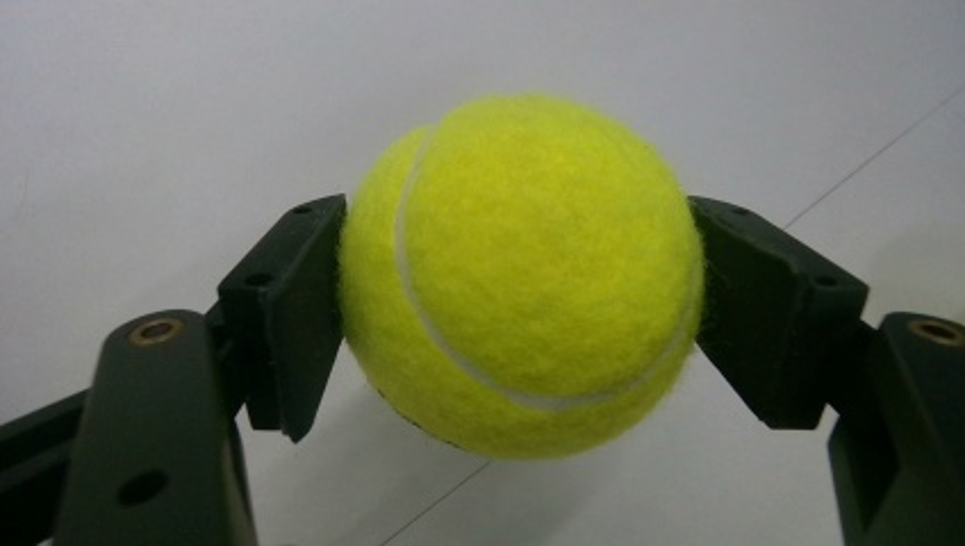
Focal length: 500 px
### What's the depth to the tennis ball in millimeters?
75 millimeters

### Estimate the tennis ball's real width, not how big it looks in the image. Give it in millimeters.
65 millimeters

